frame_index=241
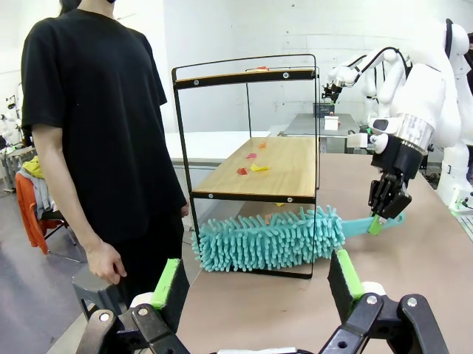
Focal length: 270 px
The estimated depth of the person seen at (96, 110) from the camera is 53 centimetres.
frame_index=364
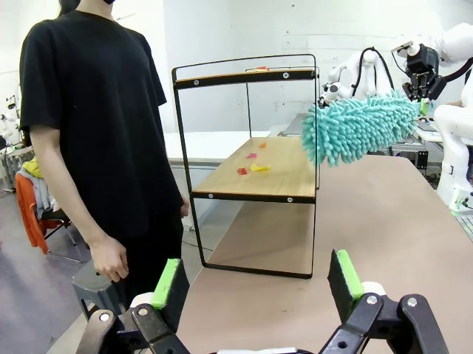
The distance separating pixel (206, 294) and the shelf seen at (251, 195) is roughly 19 centimetres.
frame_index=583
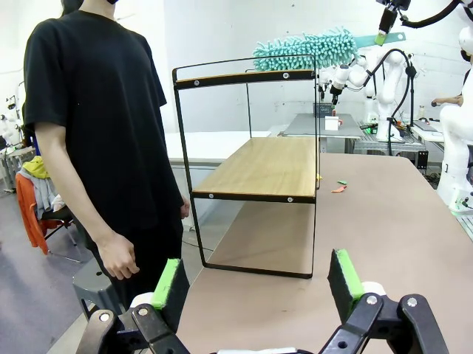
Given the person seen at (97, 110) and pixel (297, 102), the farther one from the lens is pixel (297, 102).
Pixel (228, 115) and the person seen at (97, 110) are 257 centimetres apart.
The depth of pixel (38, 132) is 46 centimetres.
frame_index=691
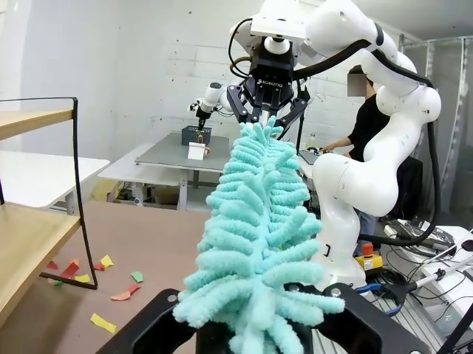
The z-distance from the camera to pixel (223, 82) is 298 centimetres.
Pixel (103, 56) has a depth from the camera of 232 centimetres.
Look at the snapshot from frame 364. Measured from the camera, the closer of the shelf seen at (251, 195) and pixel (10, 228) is the shelf seen at (251, 195).
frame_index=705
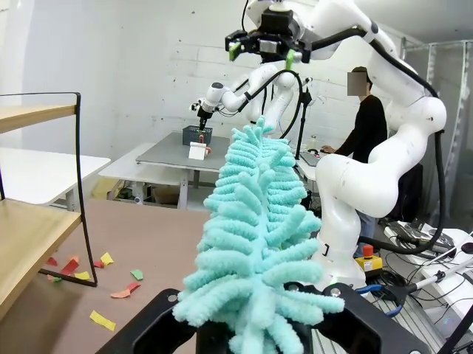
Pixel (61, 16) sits 138 centimetres from the camera.
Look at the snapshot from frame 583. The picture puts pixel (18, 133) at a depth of 310 centimetres.
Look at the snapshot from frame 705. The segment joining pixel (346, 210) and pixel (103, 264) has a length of 59 centimetres.
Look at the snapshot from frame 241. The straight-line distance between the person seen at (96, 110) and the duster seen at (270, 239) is 46 centimetres.
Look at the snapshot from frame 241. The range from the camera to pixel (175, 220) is 83 centimetres.
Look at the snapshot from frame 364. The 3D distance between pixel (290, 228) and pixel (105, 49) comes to 62 centimetres.
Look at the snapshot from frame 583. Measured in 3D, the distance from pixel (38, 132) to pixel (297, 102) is 330 centimetres.
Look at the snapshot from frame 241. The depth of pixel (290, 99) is 339 centimetres.
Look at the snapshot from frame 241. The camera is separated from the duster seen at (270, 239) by 46 centimetres.
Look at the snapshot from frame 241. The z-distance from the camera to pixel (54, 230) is 202 centimetres.
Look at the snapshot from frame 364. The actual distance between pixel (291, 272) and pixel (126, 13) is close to 228 centimetres.
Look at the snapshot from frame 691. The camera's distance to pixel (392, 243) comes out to 62 centimetres.
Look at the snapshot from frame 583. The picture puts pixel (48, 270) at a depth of 163 centimetres.
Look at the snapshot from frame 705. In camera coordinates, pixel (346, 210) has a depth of 64 centimetres.
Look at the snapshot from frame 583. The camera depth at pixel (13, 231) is 218 centimetres.
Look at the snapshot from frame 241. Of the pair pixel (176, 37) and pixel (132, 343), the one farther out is pixel (176, 37).
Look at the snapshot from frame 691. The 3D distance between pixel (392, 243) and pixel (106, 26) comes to 297 centimetres.
